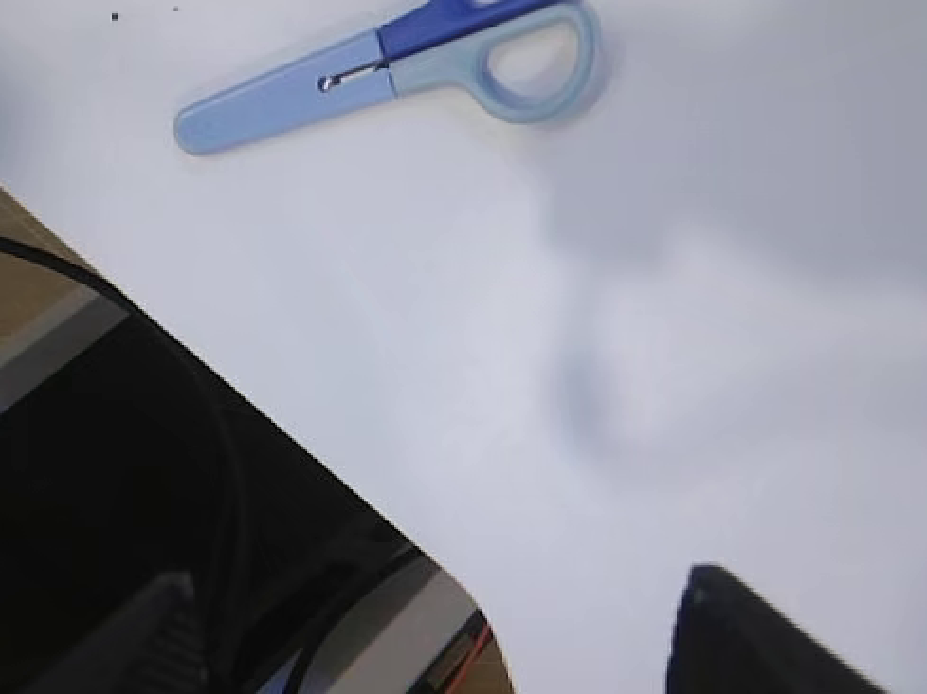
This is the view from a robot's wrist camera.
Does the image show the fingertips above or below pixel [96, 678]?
above

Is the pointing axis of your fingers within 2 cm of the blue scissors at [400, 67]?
no

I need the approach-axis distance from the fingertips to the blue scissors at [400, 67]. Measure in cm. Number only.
16.4

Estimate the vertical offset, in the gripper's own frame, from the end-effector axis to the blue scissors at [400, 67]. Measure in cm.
5.1 up

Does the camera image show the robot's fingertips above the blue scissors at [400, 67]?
no

